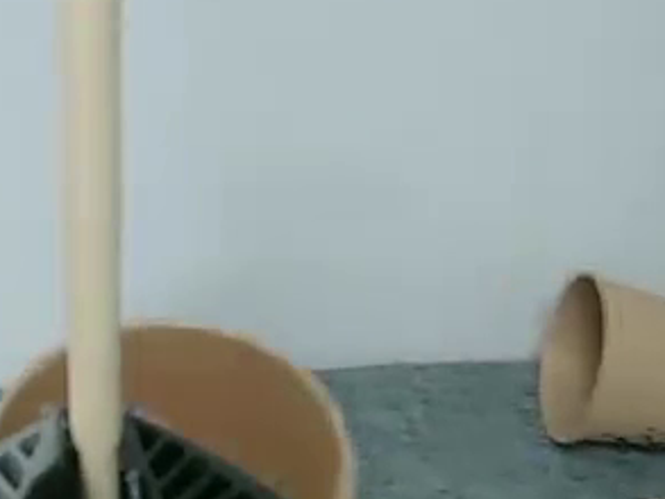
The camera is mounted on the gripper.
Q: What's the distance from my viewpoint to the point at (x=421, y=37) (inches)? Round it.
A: Maybe 16 in.
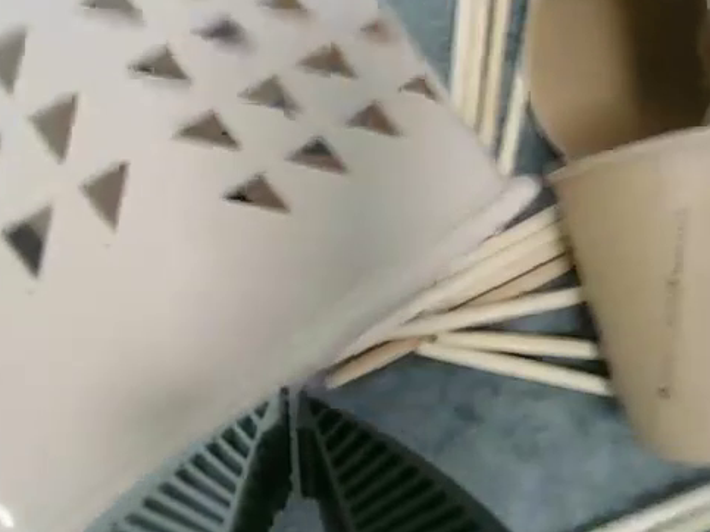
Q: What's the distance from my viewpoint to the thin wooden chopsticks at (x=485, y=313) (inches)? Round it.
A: Maybe 7 in.
